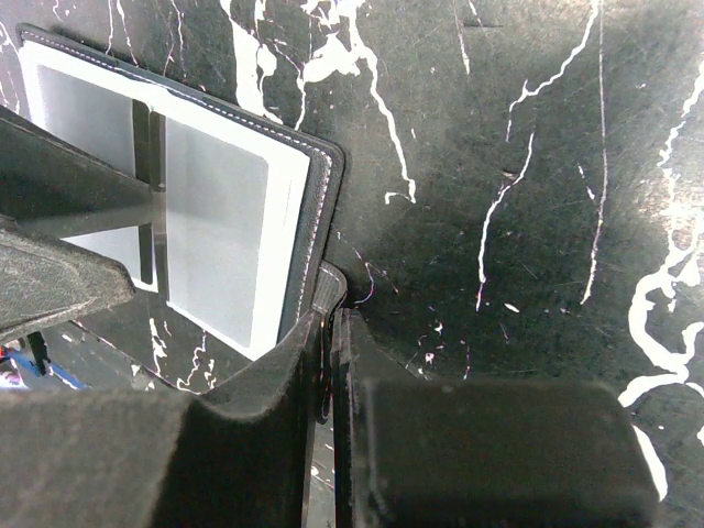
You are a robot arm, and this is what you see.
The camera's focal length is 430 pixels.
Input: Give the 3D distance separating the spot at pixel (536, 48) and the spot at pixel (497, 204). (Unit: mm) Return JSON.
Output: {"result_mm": 38}
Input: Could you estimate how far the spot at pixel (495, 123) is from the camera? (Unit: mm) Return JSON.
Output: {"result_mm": 110}
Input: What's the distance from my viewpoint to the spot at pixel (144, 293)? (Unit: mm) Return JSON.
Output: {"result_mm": 227}
